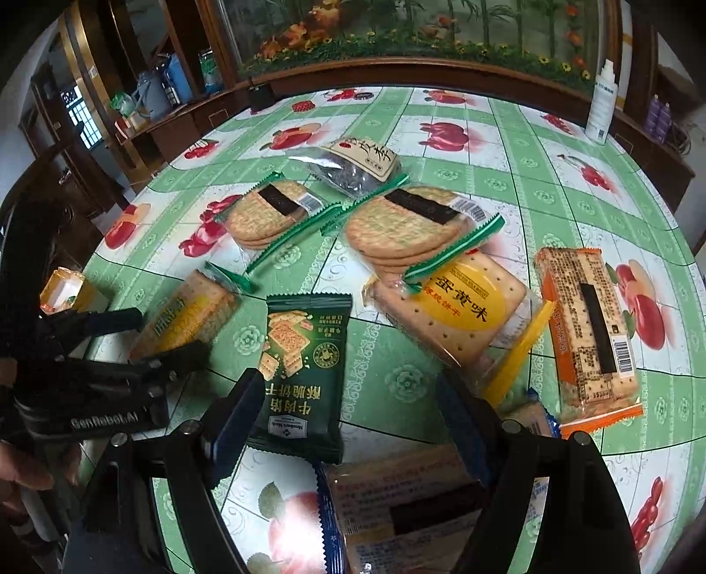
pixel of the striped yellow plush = No striped yellow plush in this image
the dark green packet camera range = 138 mm
